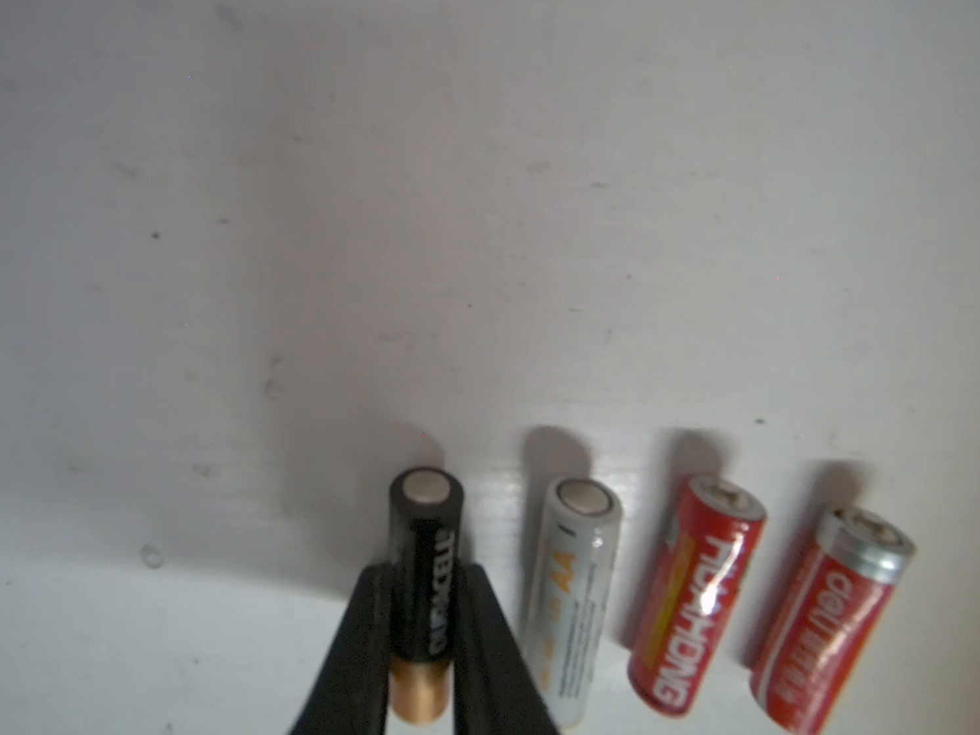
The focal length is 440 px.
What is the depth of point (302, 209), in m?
0.07
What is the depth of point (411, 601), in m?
0.08
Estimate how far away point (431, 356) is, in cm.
8.0
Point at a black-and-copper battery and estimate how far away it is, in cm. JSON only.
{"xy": [425, 494], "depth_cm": 7.9}
